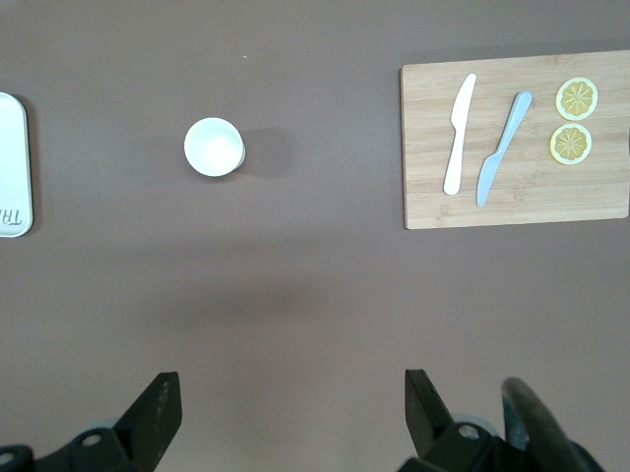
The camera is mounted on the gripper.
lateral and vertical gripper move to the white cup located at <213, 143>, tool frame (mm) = left by 132 / up by 149
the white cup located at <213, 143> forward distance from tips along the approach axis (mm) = 393
